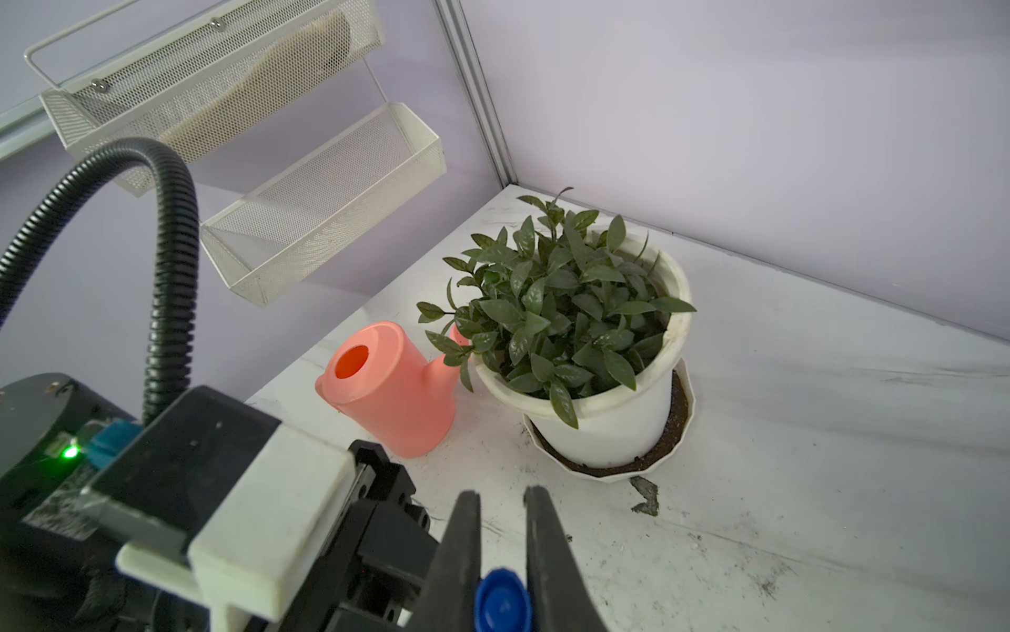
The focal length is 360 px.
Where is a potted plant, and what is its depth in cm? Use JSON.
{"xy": [573, 327], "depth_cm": 23.6}
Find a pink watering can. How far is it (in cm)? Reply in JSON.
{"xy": [380, 383], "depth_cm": 33.0}
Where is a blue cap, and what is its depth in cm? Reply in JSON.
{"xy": [503, 609], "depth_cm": 7.2}
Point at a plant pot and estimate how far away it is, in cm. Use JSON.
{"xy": [629, 417], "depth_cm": 25.4}
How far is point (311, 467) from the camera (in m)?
0.09
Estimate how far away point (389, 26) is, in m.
0.55
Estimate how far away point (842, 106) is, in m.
0.29
